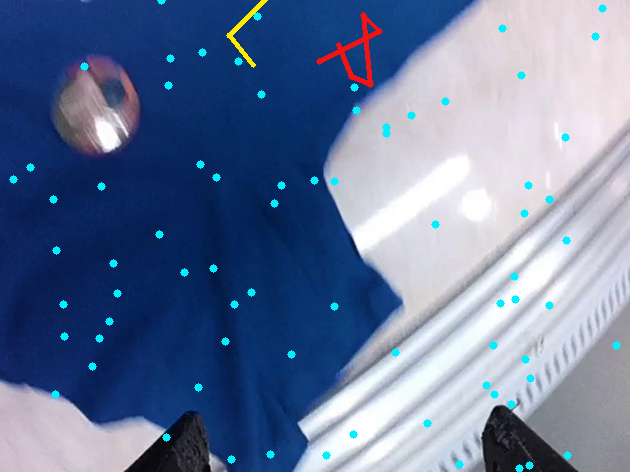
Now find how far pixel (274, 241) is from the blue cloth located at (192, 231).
4.0 cm
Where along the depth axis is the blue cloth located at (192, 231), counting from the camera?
19.7 cm
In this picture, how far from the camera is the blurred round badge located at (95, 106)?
17.7 cm
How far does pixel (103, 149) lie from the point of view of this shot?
18.1 cm
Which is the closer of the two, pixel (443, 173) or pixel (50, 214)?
pixel (50, 214)
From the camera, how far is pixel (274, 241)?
21.0 cm
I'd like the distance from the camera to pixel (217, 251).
20.2 cm
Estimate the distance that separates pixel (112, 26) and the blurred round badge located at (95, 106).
4.0 cm
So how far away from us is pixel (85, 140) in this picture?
17.8 cm
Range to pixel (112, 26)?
17.3 cm
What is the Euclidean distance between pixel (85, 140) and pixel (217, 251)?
8.3 cm
